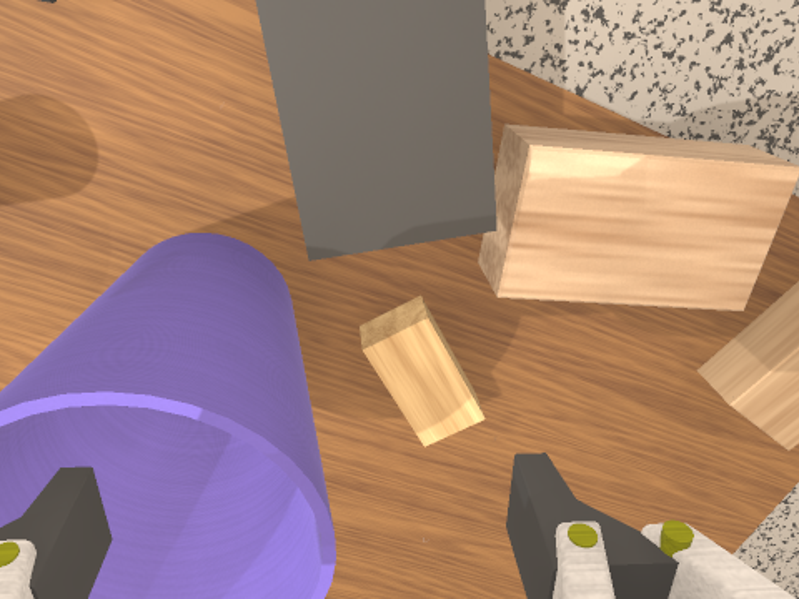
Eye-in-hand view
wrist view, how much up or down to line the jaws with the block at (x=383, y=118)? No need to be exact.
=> Up by 6cm
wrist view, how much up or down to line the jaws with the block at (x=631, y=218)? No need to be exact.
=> Up by 2cm
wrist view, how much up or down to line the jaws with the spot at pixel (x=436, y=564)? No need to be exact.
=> Down by 17cm
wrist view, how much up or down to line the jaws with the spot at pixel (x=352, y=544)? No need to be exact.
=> Down by 15cm
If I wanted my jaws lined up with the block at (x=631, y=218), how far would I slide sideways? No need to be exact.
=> Right by 10cm
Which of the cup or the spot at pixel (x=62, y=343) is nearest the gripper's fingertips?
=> The spot at pixel (x=62, y=343)
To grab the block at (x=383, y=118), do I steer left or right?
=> Right
